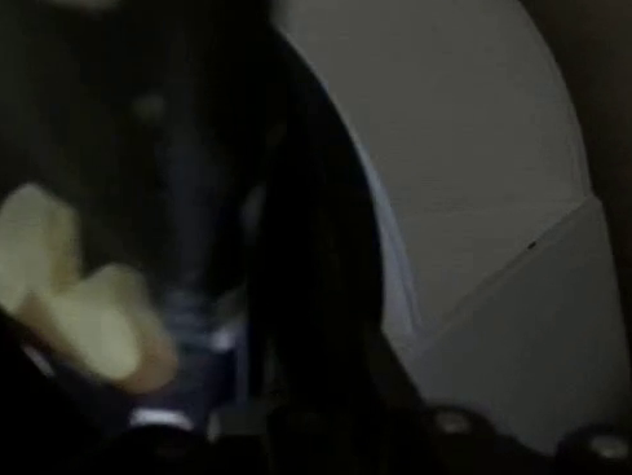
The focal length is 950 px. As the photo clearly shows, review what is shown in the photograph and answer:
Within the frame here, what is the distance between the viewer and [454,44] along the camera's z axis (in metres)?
0.725

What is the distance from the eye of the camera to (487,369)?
594 mm

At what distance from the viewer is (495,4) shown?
0.735m

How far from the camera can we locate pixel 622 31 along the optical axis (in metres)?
0.771

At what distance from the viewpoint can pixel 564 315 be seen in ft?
2.316

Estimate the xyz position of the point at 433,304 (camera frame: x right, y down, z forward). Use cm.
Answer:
(6.3, 3.7, 54.1)

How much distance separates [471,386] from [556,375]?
136 mm

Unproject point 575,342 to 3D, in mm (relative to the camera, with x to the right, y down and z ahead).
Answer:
(183, 76, 725)

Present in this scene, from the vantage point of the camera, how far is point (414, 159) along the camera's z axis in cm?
74.5

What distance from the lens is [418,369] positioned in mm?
523

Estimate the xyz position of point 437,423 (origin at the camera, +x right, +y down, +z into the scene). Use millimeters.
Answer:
(16, 25, 132)

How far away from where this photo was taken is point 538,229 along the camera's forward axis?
27.48 inches

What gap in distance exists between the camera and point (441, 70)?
0.728 metres
